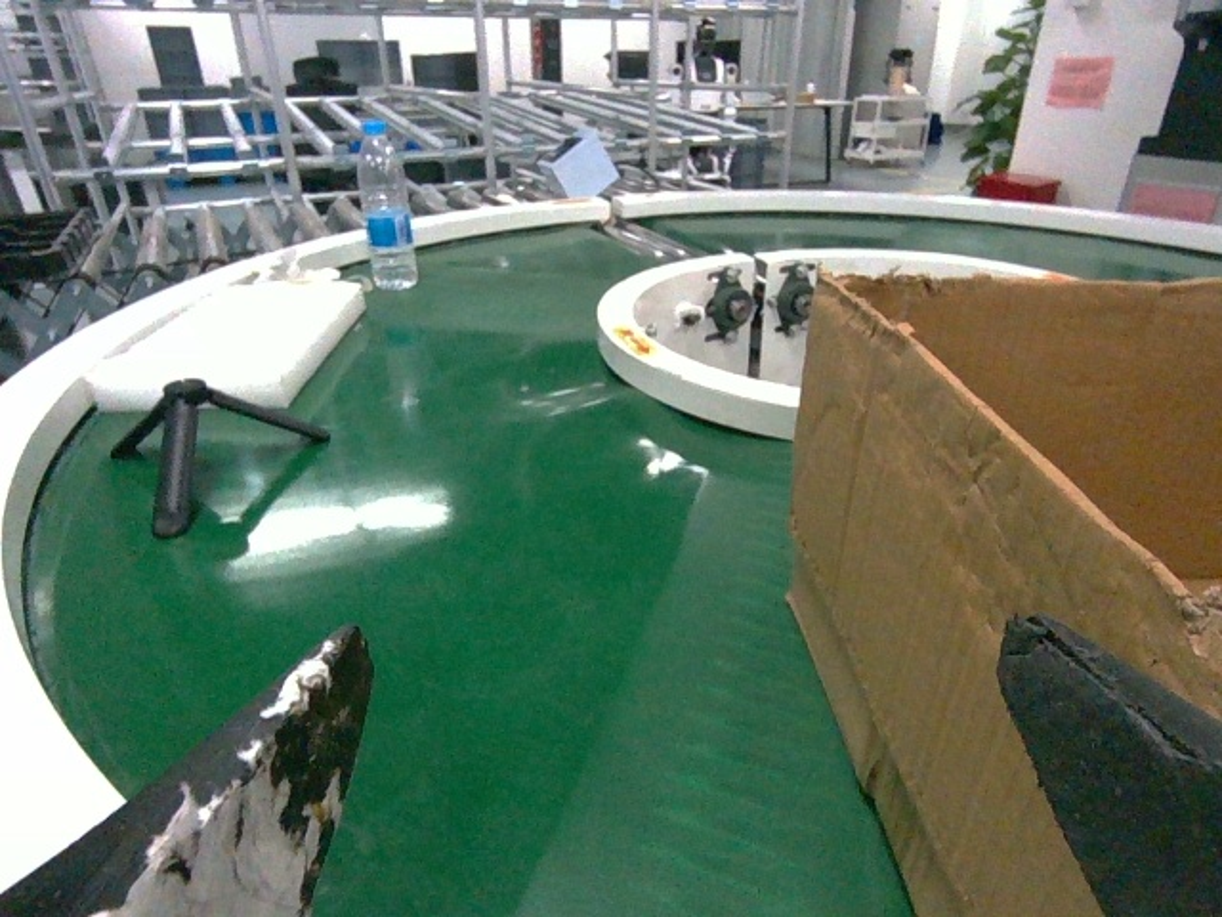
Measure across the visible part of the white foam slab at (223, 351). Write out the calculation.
True span ≈ 26.0 cm
Edge pixels: (87, 375), (347, 331)
Apparent span = √((347 - 87)² + (375 - 331)²) = 264 px
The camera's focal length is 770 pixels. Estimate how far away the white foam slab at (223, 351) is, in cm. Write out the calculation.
Depth = focal length · true span / apparent span = 770 · 26.0 / 264 = 75.8 cm
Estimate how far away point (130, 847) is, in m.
0.064
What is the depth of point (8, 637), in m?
0.407
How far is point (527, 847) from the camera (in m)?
0.335
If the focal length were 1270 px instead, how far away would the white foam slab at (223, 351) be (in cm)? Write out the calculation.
Depth = focal length · true span / apparent span = 1270 · 26.0 / 264 = 125.1 cm
